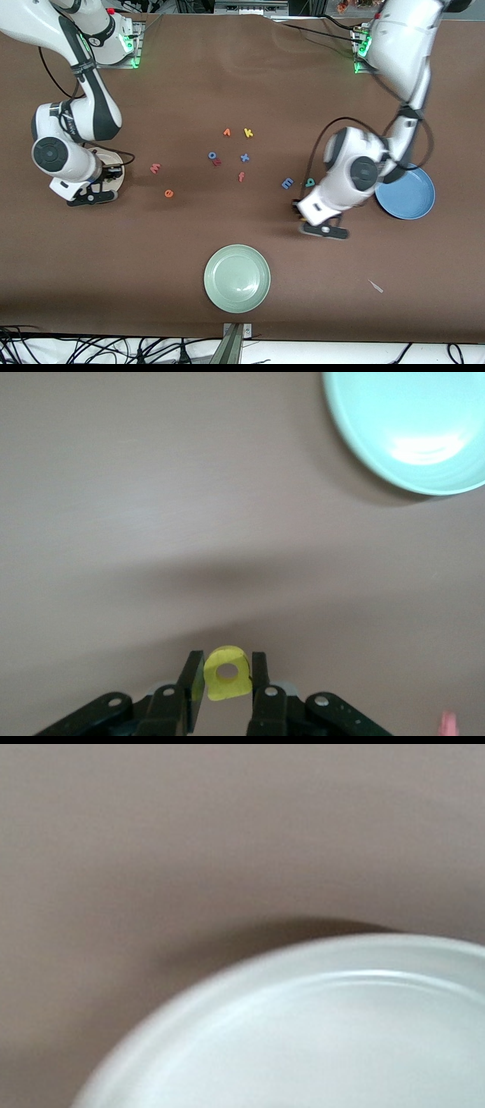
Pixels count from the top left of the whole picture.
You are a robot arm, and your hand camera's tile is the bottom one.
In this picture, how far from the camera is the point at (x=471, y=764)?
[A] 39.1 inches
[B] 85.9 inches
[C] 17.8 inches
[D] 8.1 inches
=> [D] 8.1 inches
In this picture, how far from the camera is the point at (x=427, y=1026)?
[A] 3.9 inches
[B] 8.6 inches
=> [B] 8.6 inches
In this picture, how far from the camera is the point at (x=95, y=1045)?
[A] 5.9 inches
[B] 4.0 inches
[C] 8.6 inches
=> [C] 8.6 inches
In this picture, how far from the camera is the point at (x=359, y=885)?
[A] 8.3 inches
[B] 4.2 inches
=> [A] 8.3 inches
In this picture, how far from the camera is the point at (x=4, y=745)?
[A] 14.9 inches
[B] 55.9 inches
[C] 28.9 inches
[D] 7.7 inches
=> [D] 7.7 inches
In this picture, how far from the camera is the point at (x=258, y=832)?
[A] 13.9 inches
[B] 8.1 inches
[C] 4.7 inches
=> [B] 8.1 inches
